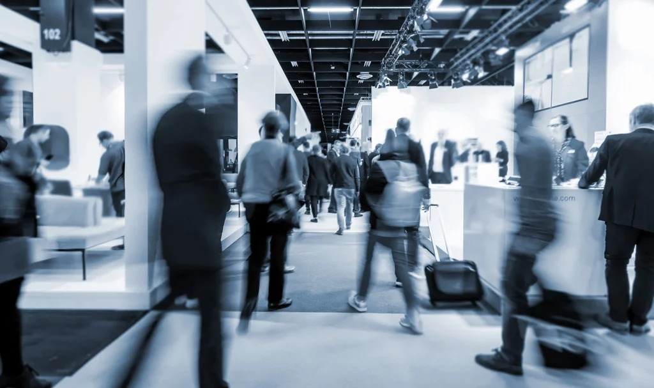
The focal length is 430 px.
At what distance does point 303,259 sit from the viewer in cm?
541

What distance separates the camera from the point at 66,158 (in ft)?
25.7

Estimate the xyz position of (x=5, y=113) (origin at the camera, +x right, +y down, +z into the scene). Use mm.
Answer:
(-1544, -386, 2057)

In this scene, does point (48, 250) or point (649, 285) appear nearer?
point (649, 285)

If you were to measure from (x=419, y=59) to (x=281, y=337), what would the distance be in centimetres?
1068

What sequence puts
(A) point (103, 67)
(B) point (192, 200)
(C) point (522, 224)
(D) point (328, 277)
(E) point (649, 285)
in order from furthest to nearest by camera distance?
1. (A) point (103, 67)
2. (D) point (328, 277)
3. (E) point (649, 285)
4. (C) point (522, 224)
5. (B) point (192, 200)

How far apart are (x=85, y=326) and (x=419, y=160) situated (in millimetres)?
2660

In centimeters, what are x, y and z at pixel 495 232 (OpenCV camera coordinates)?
(141, 32, 357)

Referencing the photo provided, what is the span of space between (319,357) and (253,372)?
16.0 inches

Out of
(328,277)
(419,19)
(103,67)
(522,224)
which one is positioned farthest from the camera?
(103,67)

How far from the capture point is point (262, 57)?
826cm

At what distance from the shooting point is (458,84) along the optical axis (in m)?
11.2

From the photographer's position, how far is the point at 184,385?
2234 mm

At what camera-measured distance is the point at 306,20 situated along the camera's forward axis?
889cm

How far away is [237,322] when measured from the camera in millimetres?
3139

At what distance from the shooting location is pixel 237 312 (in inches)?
132

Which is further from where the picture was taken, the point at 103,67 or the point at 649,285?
the point at 103,67

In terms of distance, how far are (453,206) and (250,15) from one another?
4099 mm

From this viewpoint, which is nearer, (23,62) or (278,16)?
(278,16)

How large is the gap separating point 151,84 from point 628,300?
151 inches

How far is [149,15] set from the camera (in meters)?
3.38

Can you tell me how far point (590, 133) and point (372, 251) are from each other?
5.71 m

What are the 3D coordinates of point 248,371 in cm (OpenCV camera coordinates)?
(-44, 99, 239)
